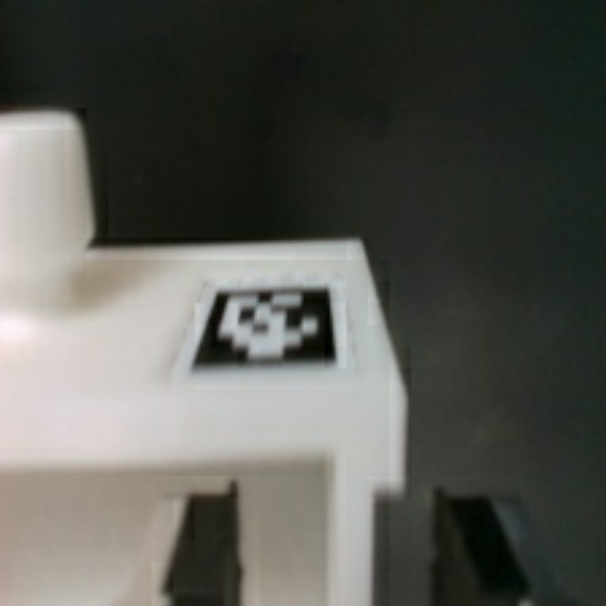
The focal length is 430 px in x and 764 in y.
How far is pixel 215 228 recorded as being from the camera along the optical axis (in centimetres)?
14.3

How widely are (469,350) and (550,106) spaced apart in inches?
2.02

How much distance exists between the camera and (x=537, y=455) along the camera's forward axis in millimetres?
163

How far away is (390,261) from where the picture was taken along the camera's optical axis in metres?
0.146

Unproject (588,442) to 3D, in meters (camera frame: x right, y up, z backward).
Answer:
(0.106, -0.031, -0.162)

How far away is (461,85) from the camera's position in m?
0.133

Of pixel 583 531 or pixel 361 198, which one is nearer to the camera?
pixel 361 198

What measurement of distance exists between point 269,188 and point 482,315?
7.8cm

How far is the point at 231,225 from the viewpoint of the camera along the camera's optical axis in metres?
0.142

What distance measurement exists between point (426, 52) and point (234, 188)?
0.065m

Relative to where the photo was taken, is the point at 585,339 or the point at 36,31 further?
the point at 585,339

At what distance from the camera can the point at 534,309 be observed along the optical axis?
0.150m

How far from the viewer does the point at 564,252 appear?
0.476 ft

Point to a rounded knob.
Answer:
(39, 179)

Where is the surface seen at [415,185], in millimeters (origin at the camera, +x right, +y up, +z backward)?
(35, 21, -140)

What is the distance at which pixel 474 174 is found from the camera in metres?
0.139
